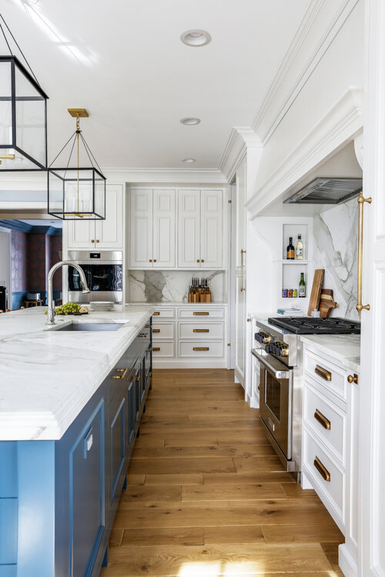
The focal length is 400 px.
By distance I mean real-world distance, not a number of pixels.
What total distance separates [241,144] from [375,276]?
3.04m

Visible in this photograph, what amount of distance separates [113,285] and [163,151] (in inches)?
73.6

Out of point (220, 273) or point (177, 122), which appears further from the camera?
point (220, 273)

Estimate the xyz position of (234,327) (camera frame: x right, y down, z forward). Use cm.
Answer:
(57, 52, 536)

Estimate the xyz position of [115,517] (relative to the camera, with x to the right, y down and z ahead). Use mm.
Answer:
(-392, 1170, 2039)

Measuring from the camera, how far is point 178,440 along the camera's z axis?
305 centimetres

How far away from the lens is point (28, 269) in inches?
447

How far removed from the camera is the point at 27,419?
0.88 meters

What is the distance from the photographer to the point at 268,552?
177cm

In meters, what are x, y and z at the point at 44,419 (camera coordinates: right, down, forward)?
(-0.33, 0.29, 0.88)

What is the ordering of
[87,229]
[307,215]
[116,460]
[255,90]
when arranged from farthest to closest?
[87,229]
[307,215]
[255,90]
[116,460]

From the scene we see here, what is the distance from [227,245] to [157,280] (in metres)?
1.23

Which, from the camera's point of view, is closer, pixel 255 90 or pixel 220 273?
pixel 255 90

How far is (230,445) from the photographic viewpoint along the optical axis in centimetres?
295

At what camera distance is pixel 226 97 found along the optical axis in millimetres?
3232

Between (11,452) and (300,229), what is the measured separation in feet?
11.2

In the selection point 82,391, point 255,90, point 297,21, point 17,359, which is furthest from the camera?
point 255,90

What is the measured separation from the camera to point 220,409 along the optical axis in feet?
12.4

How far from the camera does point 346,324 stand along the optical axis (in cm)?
263

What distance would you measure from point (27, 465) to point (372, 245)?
4.03ft

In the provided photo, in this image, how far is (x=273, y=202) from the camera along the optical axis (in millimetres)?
3043

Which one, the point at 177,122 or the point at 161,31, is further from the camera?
the point at 177,122

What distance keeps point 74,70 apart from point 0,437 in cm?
271
